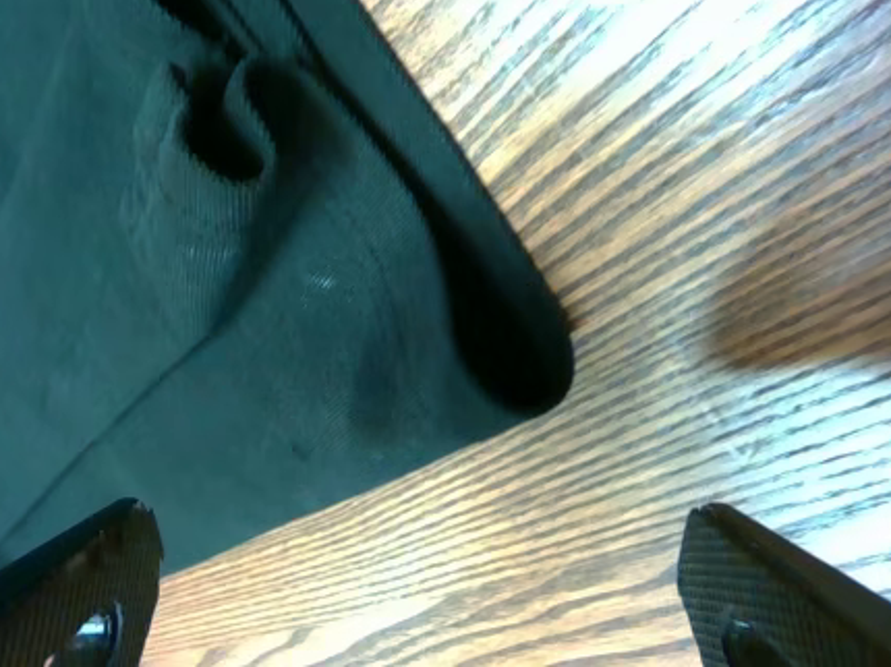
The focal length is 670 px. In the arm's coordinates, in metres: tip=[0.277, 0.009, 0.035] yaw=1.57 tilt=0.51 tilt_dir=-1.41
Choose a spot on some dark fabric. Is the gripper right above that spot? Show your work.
Dark fabric: at (100, 85)
Going straight down, the gripper lands at: (531, 374)
Gap right in the image ~ -0.107 m
Gap up in the image ~ 0.043 m
Image right, in the arm's axes = (cos(yaw), sin(yaw)) = (cos(1.57), sin(1.57)) = (0.001, 1.000)
Image up, in the arm's axes = (-sin(yaw), cos(yaw)) = (-1.000, 0.001)
Move = gap right * image right + gap up * image up = -0.107 * (0.001, 1.000) + 0.043 * (-1.000, 0.001) = (-0.043, -0.107) m
Goal = tip + move = (0.277, 0.009) + (-0.043, -0.107) = (0.234, -0.098) m
Distance to move = sqrt((-0.043)**2 + (-0.107)**2) = 0.115 m
Lined up (within 0.02 m)? 0.115 >= 0.02, so no
